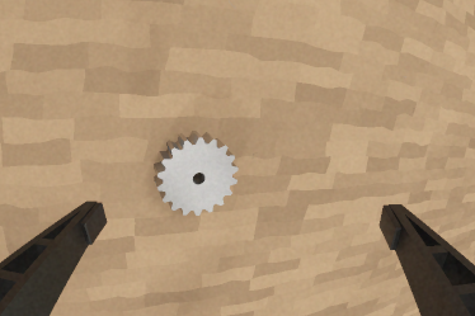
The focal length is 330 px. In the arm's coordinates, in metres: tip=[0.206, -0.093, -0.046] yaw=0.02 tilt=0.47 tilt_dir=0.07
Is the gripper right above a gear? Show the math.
Gear: at (191, 163)
Spot straight below the gripper: (205, 173)
Gap right in the image ≈ -0.006 m
Gap up in the image ≈ 0.006 m
Image right, in the arm's axes = (cos(yaw), sin(yaw)) = (cos(0.02), sin(0.02)) = (1.000, 0.020)
Image up, in the arm's axes = (-sin(yaw), cos(yaw)) = (-0.020, 1.000)
Move = gap right × image right + gap up × image up = -0.006 × (1.000, 0.020) + 0.006 × (-0.020, 1.000) = (-0.006, 0.006) m
New position = tip + move = (0.206, -0.093) + (-0.006, 0.006) = (0.200, -0.087) m
Length of the move = √((-0.006)² + 0.006²) = 0.008 m
Lined up (within 0.02 m)? 0.008 < 0.02, so yes
